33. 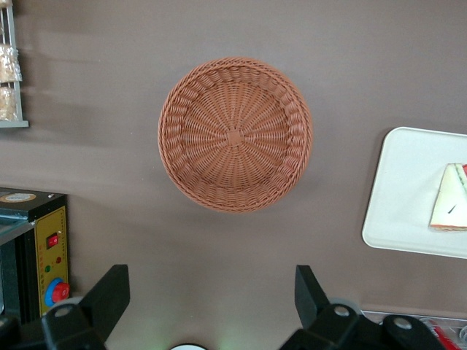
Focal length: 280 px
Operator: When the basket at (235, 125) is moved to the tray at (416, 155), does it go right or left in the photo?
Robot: right
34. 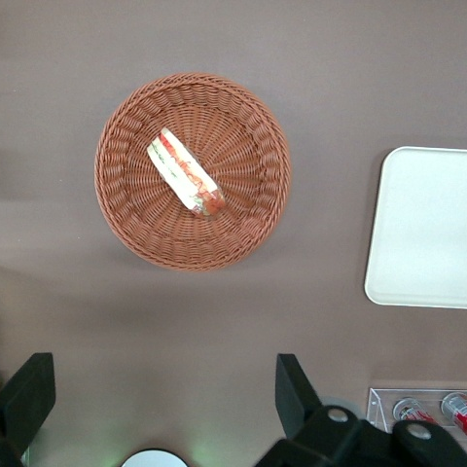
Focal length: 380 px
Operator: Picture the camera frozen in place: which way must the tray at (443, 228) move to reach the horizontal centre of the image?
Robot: left
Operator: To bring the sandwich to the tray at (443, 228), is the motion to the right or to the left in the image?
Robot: right
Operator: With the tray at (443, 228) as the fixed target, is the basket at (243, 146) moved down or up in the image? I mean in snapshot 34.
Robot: down
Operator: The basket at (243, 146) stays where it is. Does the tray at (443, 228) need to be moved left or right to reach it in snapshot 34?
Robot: left
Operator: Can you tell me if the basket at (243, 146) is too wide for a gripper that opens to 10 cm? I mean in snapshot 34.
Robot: yes
